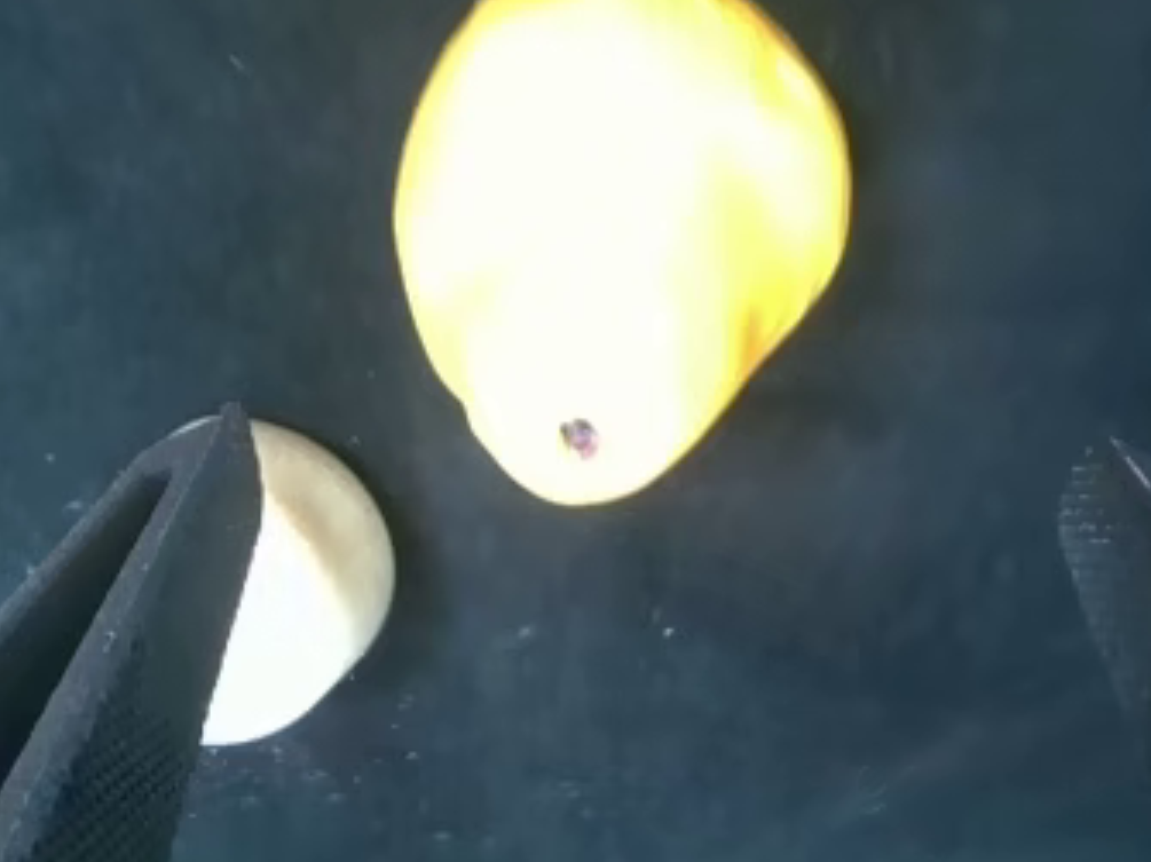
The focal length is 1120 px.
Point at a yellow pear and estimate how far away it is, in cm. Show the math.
Position in the image: (627, 159)
Edge pixels: (451, 385), (761, 13)
Span in the image = √((761 − 451)² + (385 − 13)²) = 484 px
Real span ≈ 6.6 cm
Depth = focal length × real span ÷ span in the image = 1120 × 6.6 ÷ 484 = 15.3 cm
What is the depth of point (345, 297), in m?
0.204
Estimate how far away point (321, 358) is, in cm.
21.0
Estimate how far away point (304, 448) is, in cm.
21.2
